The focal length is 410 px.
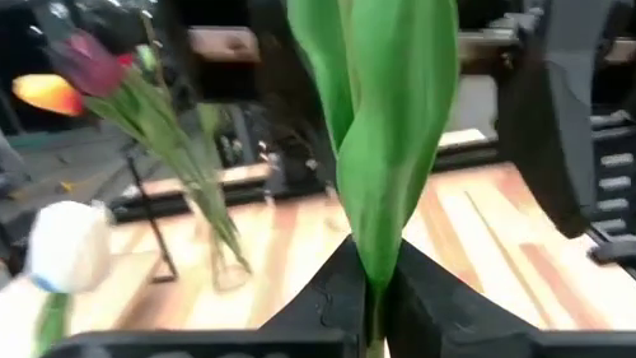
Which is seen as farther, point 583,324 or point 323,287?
point 583,324

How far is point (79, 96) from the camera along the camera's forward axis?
0.38 m

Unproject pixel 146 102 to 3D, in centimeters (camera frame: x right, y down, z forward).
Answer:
(-15.4, -6.9, 38.0)

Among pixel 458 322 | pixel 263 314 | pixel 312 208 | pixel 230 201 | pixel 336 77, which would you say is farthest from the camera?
pixel 230 201

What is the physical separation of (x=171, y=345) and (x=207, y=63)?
14.2 centimetres

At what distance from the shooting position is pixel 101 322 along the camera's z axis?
1.418 ft

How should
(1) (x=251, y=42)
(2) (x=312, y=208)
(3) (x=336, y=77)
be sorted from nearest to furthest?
1. (3) (x=336, y=77)
2. (1) (x=251, y=42)
3. (2) (x=312, y=208)

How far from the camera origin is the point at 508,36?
0.15 metres

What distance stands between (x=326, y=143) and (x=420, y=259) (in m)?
0.06

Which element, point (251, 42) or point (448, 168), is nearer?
point (251, 42)

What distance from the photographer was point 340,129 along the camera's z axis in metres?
0.09

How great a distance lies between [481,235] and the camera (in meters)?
0.51

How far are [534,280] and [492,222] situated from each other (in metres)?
0.12

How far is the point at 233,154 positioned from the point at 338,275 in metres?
2.62

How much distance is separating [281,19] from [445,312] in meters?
0.10

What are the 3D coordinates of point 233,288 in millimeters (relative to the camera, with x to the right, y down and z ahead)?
(-104, 135, 515)

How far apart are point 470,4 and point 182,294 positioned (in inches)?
19.14

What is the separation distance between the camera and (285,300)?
47.4 centimetres

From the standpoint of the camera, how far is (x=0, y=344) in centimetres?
43.2

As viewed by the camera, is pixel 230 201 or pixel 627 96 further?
pixel 230 201

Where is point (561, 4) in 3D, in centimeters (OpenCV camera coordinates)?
(7.6, -5.4, 12.3)

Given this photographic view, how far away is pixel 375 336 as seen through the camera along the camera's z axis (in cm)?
9.1

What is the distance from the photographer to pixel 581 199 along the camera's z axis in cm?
10.3
